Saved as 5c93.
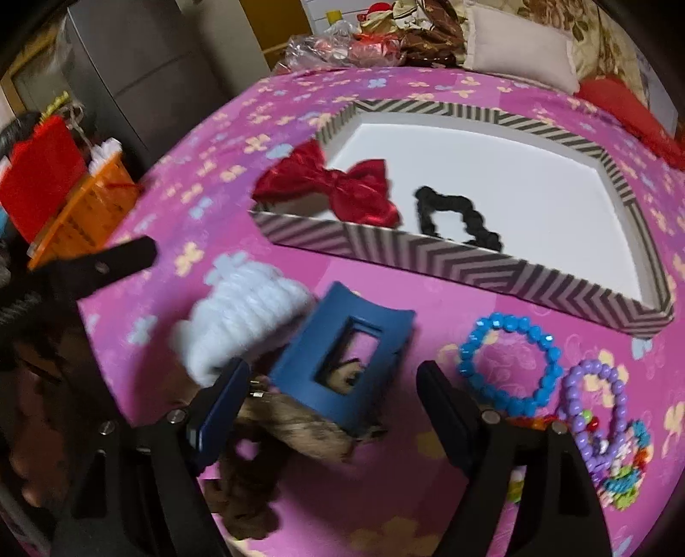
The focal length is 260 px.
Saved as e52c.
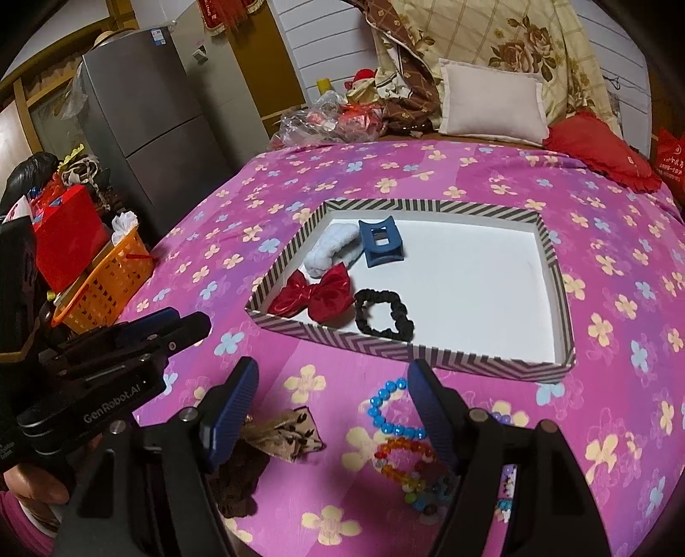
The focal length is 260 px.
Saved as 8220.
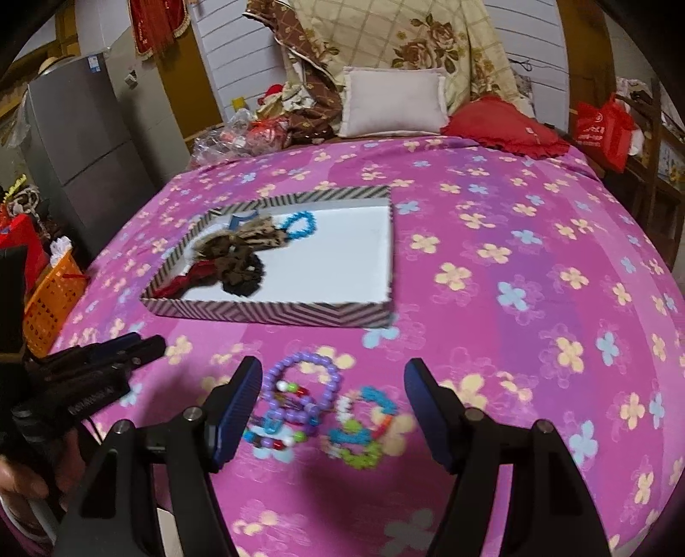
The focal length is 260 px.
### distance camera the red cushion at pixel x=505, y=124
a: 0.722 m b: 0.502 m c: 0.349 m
b: 0.502 m

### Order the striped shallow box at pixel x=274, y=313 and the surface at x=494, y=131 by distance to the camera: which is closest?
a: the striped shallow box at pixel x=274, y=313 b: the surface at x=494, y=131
a: the striped shallow box at pixel x=274, y=313

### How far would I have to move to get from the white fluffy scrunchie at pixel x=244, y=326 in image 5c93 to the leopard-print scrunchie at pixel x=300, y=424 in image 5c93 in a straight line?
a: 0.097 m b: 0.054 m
b: 0.054 m

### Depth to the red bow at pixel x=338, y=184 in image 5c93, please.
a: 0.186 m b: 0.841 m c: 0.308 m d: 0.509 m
a: 0.186 m

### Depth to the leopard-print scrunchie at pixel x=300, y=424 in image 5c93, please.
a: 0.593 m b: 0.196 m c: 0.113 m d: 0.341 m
c: 0.113 m

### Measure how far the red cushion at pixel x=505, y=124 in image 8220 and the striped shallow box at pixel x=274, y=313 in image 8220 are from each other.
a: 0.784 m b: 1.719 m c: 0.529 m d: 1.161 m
a: 0.784 m

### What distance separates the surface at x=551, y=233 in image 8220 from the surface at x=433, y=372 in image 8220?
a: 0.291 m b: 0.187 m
a: 0.291 m

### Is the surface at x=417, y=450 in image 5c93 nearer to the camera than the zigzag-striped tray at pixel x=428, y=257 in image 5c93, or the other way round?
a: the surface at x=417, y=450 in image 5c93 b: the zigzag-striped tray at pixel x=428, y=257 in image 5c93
a: the surface at x=417, y=450 in image 5c93

